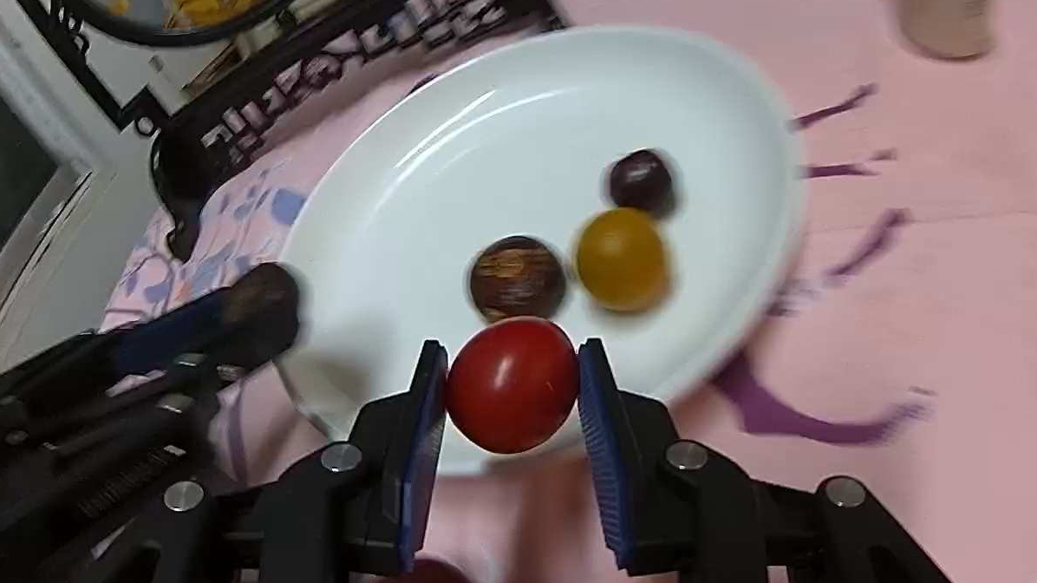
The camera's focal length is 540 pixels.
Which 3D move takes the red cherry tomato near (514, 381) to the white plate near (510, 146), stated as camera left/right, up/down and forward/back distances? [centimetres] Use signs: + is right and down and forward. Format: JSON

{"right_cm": -0.3, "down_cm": -7.7, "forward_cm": 19.5}

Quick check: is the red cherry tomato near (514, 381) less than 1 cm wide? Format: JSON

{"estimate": false}

